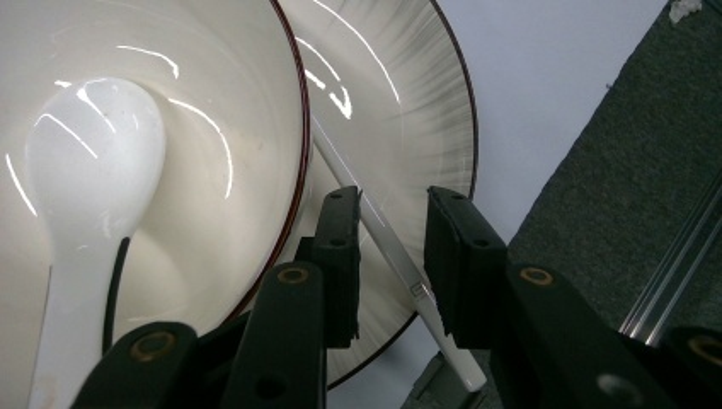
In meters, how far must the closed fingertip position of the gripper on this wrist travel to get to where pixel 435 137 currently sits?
0.05

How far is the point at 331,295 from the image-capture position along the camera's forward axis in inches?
2.97

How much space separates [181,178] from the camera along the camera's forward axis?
0.439ft

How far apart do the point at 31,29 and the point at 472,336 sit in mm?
168

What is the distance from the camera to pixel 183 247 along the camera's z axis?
136mm

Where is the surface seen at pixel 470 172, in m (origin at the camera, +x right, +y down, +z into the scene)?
(0.038, -0.011, 0.126)

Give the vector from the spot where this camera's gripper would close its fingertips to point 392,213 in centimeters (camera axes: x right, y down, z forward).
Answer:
(0.4, -0.5, 3.3)

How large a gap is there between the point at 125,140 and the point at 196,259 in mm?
48

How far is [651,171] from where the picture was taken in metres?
0.84

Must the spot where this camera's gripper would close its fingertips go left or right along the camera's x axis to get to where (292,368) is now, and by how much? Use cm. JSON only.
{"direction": "left", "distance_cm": 1.8}

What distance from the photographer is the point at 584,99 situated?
168mm

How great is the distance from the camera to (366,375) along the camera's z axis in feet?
0.49

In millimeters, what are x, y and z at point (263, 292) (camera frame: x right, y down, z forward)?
(-17, 16, 67)

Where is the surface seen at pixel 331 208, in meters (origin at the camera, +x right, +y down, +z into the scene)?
(-0.007, 0.001, 0.093)

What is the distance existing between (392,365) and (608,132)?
3.015ft

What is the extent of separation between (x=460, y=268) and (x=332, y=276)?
26mm

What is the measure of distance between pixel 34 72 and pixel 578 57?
0.721ft

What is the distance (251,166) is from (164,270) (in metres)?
0.05

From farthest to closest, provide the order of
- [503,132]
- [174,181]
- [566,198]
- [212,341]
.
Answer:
[566,198]
[503,132]
[174,181]
[212,341]

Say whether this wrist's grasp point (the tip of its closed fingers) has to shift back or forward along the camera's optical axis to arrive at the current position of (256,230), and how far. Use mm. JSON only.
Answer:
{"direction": "forward", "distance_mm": 25}

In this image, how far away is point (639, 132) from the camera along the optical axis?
84.7 cm

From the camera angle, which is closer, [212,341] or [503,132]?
[212,341]

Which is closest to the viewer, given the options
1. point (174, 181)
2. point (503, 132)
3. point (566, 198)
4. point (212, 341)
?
point (212, 341)

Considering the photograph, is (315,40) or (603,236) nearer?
(315,40)

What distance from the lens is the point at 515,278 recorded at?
69 mm

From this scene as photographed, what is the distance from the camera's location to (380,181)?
0.15 m

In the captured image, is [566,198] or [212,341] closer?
[212,341]
